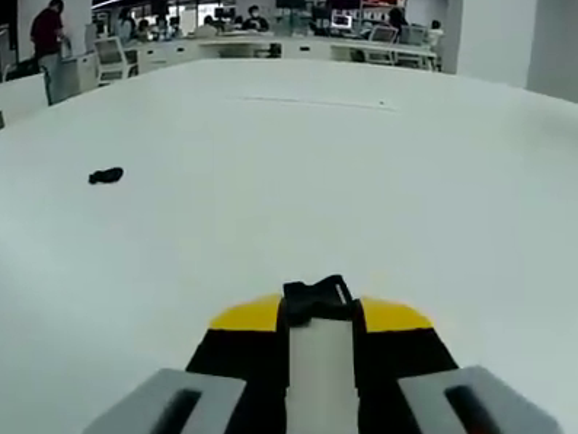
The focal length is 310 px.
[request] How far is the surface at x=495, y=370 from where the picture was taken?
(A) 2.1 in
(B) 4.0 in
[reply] B
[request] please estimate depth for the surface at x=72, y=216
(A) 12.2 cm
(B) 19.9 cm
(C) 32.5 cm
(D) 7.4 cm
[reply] B
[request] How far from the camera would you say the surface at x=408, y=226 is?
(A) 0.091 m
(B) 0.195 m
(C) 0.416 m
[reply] B
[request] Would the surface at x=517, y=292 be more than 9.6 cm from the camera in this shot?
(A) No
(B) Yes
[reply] B
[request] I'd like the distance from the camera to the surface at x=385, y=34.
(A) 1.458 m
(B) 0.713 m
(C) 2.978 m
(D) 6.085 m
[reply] C
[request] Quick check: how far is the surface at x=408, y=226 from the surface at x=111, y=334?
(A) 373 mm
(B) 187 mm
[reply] B
